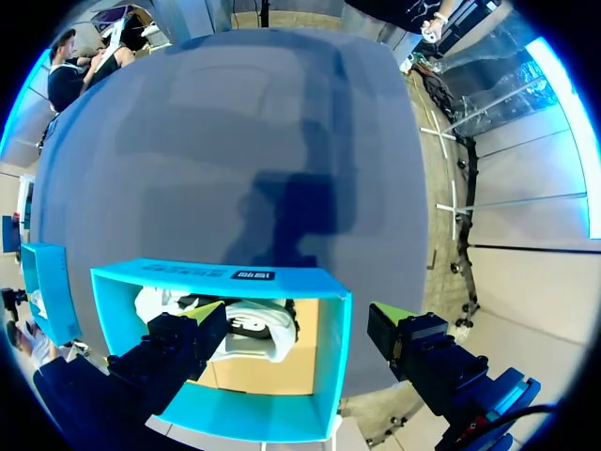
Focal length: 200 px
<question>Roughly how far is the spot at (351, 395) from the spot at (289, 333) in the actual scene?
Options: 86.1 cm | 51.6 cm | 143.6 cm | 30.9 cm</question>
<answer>30.9 cm</answer>
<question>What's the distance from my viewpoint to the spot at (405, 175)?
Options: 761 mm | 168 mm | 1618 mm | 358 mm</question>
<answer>358 mm</answer>
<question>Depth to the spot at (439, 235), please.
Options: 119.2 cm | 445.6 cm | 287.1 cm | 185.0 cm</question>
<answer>119.2 cm</answer>
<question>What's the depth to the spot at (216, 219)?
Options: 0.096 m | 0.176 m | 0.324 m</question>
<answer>0.324 m</answer>
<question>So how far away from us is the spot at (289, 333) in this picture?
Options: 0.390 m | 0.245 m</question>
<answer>0.245 m</answer>
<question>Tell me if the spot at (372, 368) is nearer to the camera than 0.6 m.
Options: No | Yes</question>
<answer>Yes</answer>
